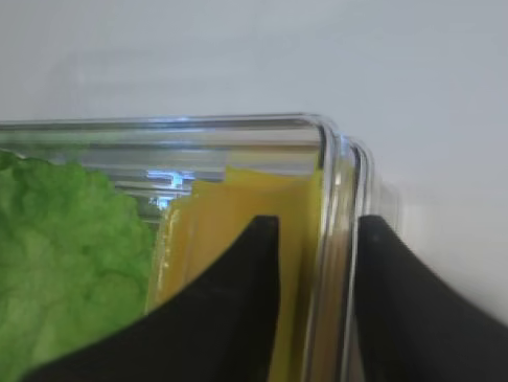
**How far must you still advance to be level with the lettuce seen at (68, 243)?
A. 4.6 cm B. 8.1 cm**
B. 8.1 cm

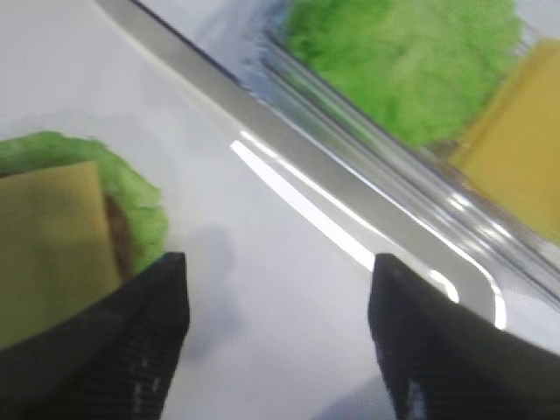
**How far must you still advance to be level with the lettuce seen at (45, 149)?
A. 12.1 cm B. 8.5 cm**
B. 8.5 cm

